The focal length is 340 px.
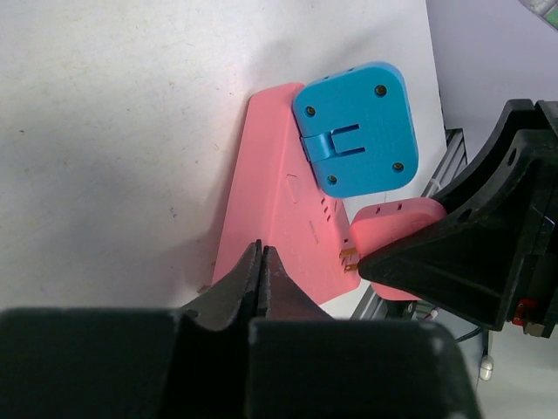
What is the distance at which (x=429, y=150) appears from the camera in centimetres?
47.0

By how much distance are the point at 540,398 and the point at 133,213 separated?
1.232 metres

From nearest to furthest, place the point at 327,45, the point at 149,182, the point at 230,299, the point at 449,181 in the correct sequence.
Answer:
the point at 230,299
the point at 149,182
the point at 327,45
the point at 449,181

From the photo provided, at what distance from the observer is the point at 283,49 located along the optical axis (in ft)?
0.753

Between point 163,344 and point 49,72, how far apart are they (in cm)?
13.8

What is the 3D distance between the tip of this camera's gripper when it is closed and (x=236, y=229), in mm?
24

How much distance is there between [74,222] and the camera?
5.35 inches

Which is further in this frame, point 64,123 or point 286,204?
point 286,204

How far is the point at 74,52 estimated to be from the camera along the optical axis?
0.134 m

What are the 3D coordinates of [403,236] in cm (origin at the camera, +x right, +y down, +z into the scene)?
(7.2, 1.4, 19.5)

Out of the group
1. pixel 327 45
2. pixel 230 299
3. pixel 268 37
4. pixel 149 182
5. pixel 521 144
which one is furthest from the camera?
pixel 327 45

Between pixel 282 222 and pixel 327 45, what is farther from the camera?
pixel 327 45

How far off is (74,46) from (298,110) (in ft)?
0.336

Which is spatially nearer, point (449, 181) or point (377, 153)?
point (377, 153)

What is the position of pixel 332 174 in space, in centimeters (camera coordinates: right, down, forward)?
(3.1, -2.1, 19.1)

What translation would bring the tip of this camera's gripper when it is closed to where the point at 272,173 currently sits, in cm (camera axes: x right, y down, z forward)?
(0.3, -3.7, 2.0)

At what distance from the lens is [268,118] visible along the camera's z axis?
18.4cm

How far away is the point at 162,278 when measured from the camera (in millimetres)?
166

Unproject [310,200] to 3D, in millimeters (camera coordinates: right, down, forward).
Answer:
(18, -6, 191)

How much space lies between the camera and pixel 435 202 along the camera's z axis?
19.0 cm

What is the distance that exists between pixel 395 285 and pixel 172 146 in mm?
149

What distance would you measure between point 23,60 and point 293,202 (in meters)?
0.124

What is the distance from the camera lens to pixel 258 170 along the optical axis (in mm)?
174

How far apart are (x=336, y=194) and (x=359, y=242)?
0.035 meters

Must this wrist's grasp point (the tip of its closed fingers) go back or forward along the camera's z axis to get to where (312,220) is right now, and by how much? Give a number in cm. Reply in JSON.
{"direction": "forward", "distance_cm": 4.3}

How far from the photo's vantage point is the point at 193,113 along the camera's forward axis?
177 millimetres

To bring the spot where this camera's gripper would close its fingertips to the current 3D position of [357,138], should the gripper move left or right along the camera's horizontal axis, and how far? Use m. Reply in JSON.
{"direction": "right", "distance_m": 0.047}
